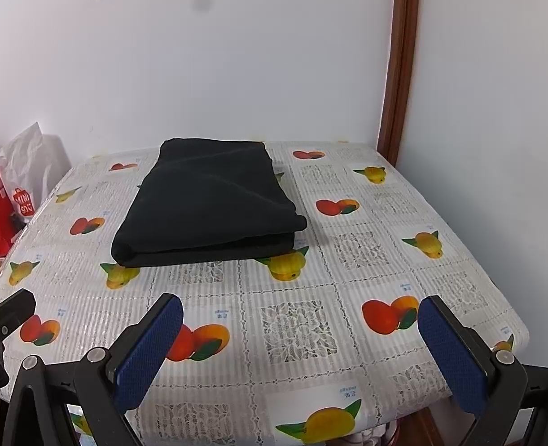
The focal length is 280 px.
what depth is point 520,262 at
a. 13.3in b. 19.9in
a.
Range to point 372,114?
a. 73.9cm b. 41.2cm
a.
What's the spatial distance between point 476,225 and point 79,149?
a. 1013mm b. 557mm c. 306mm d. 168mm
a.
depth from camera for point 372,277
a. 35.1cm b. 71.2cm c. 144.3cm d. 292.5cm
a.
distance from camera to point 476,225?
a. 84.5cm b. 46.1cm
b.
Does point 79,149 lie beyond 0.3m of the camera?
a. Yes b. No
a.
